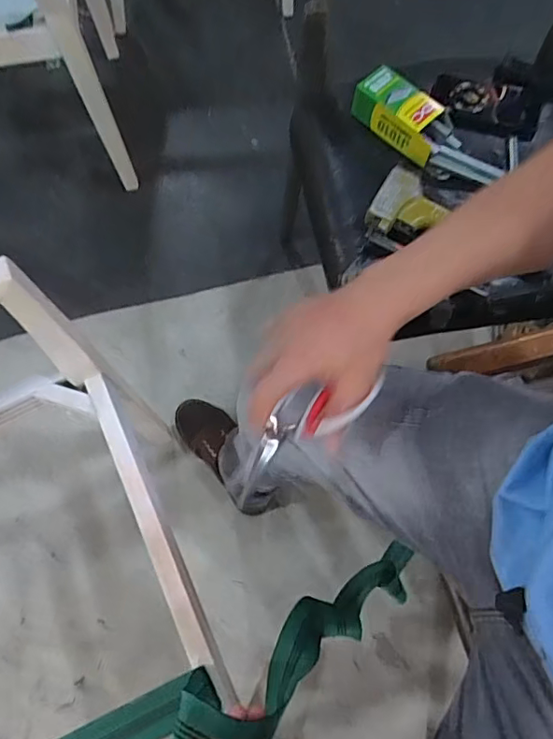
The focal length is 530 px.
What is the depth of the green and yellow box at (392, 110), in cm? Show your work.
Opposite edges: (354, 90), (433, 149)
Actual size: about 14.1 cm
Size in the image = sqrt((433 - 354)^2 + (149 - 90)^2) = 99 px
Distance = focal length * actual size / size in the image = 530 * 14.1 / 99 = 75.5 cm
